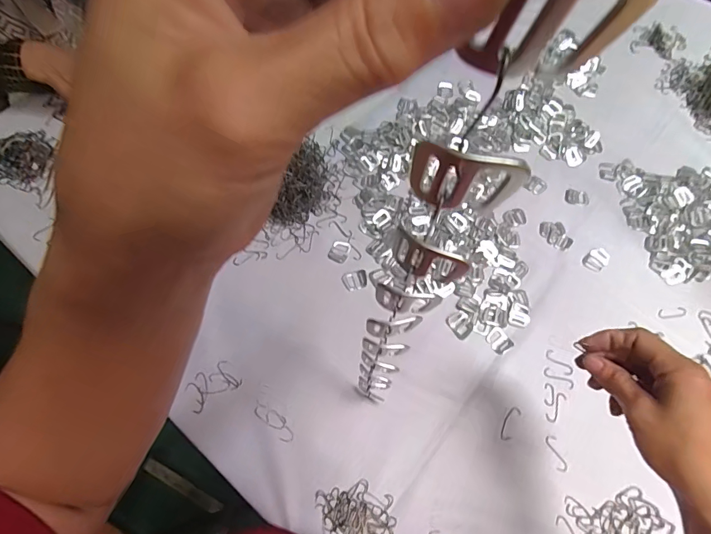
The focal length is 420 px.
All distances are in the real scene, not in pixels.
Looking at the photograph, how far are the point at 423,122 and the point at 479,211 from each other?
0.608 ft

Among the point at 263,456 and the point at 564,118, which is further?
the point at 564,118

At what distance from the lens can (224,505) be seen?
1.005 m

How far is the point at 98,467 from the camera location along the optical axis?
0.655ft

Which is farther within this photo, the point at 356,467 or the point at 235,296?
the point at 235,296

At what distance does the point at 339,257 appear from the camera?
58.9cm

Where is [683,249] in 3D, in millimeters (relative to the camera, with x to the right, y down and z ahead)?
(472, -24, 601)

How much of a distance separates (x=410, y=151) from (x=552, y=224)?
24.4 centimetres

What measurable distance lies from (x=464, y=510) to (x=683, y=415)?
279 mm

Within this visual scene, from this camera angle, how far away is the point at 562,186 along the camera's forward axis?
65.5cm

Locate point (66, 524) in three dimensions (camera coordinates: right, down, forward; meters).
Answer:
(-0.148, 0.132, 0.214)

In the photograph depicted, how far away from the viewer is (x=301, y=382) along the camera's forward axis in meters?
0.512

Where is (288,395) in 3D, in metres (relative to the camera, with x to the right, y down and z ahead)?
(-0.081, 0.156, 0.506)

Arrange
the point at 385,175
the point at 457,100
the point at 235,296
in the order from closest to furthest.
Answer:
the point at 235,296 < the point at 385,175 < the point at 457,100

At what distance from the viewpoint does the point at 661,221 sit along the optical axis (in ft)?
2.041

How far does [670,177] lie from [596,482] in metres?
0.479

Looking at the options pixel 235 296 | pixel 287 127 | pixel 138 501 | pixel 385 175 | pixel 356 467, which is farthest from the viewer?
pixel 138 501

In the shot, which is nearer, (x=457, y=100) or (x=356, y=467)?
(x=356, y=467)

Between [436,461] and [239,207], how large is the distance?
1.530ft

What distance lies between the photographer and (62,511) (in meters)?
0.215

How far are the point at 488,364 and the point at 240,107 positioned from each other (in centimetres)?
51.4

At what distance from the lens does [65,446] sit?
182 millimetres

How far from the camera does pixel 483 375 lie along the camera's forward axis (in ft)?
1.714
